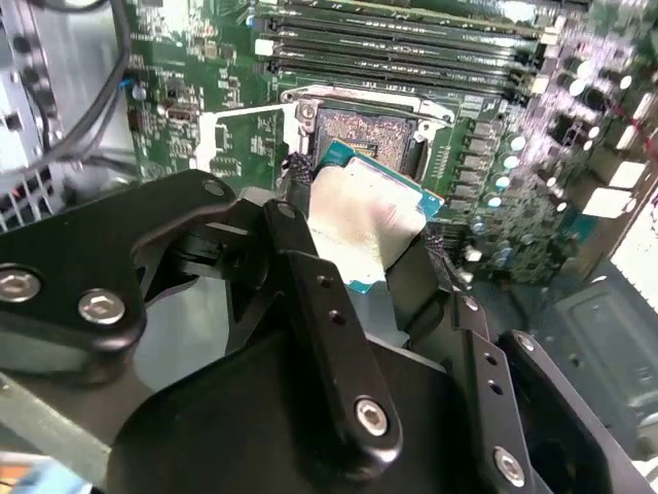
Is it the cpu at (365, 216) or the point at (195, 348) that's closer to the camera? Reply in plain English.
Between the cpu at (365, 216) and the point at (195, 348), the one more in the foreground is the cpu at (365, 216).
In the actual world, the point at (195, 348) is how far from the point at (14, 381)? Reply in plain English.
The Euclidean distance from the point at (195, 348) to the point at (14, 381) measures 18.6 centimeters.
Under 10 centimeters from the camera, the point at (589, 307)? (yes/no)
no
